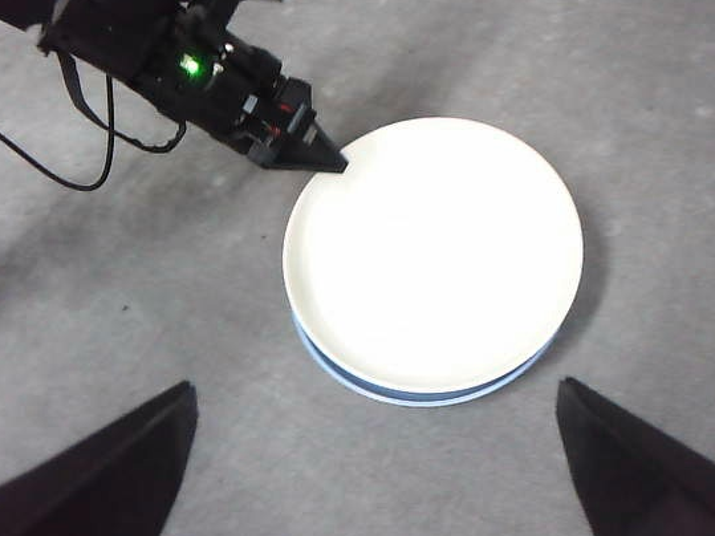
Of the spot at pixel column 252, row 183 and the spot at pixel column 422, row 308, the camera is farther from the spot at pixel column 252, row 183.
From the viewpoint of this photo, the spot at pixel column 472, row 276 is 416 mm away.
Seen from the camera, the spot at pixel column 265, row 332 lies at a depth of 453 mm.
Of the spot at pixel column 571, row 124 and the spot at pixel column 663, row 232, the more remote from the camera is the spot at pixel column 571, row 124.
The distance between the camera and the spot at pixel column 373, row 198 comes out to 450 mm.
